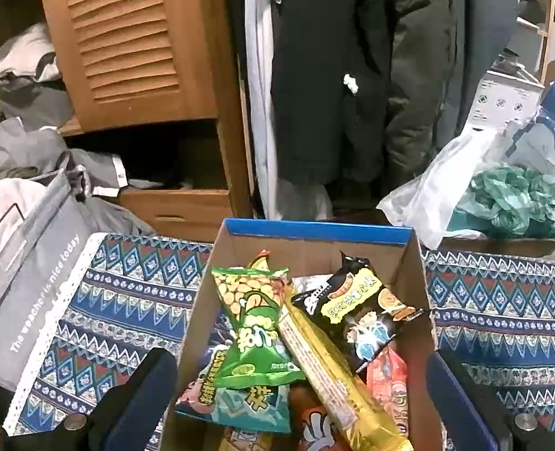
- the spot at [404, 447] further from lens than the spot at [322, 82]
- no
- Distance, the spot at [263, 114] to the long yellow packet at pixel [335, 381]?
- about 21.4 inches
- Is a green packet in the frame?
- yes
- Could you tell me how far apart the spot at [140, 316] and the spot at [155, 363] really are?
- about 15.4 inches
